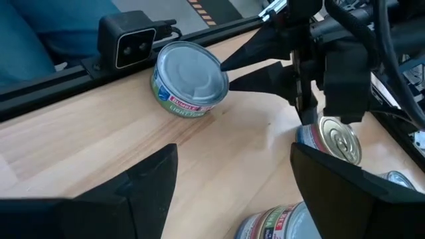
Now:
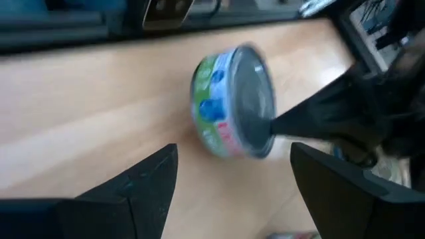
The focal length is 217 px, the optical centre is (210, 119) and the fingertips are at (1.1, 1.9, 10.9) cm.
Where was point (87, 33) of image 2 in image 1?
[74, 84]
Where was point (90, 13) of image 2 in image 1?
[74, 68]
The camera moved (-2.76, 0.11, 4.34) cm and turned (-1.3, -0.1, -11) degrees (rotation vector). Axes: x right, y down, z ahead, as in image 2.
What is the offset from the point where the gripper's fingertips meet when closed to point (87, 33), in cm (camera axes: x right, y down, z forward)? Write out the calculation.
Same point in image 1: (74, 84)
Lens distortion: small
Corrected for the turn = (74, 84) rotated by (1.3, 0.1, 11) degrees = (83, 54)
Disparity in y = 54 - 33 = 21 px
Pixels from centre = 54 - 119 = -65 px
Depth = (focal length · move down - pixels from centre · move ahead) / disparity = (217 · 0.11 - (-65) · 4.34) / 21 = (23.87 - (-282.1)) / 21 = 305.97 / 21 = 14.6 cm
Right of the camera = (x - centre x) · depth / focal length = (87 - 210) · 14.6 / 217 = -8.3 cm
Down from the camera = (y - centre y) · depth / focal length = (33 - 119) · 14.6 / 217 = -5.8 cm
From the fingertips = (right, down, depth) - fingertips = (-8.3, -5.8, 14.6) - (1.1, 1.9, 10.9) = (-9.4, -7.7, 3.7) cm
If I closed now, would that point be between the fingertips? no
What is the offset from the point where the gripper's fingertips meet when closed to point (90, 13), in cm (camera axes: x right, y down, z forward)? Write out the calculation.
Same point in image 1: (74, 68)
Lens distortion: small
Corrected for the turn = (74, 68) rotated by (1.3, 0.1, 11) degrees = (86, 38)
Disparity in y = 38 - 13 = 25 px
Pixels from centre = 38 - 119 = -81 px
Depth = (focal length · move down - pixels from centre · move ahead) / disparity = (217 · 0.11 - (-81) · 4.34) / 25 = (23.87 - (-351.54)) / 25 = 375.41 / 25 = 15.0 cm
Right of the camera = (x - centre x) · depth / focal length = (90 - 210) · 15.0 / 217 = -8.3 cm
Down from the camera = (y - centre y) · depth / focal length = (13 - 119) · 15.0 / 217 = -7.3 cm
From the fingertips = (right, down, depth) - fingertips = (-8.3, -7.3, 15.0) - (1.1, 1.9, 10.9) = (-9.4, -9.2, 4.1) cm
If I closed now, would that point be between the fingertips? no
